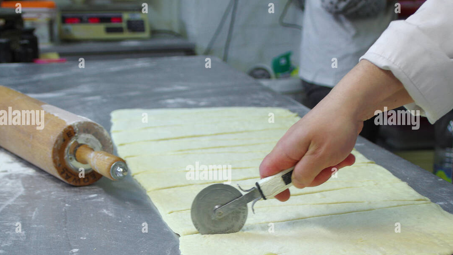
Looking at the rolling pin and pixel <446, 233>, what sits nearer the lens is pixel <446, 233>.
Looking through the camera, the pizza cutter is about 94 centimetres away.
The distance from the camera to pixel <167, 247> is 94 centimetres.
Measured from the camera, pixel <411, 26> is 94 centimetres away.
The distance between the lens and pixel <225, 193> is 94 centimetres.
